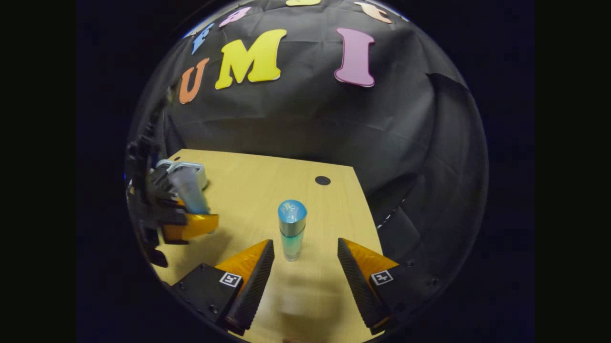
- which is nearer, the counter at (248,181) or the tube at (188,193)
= tube
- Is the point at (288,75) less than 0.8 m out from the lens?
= Yep
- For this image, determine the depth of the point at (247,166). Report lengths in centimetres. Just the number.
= 57.2
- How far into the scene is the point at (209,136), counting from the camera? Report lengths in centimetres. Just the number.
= 63.5
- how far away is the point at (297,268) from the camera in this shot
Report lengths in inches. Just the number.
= 9.3
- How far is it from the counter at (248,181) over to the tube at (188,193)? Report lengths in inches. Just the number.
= 13.3
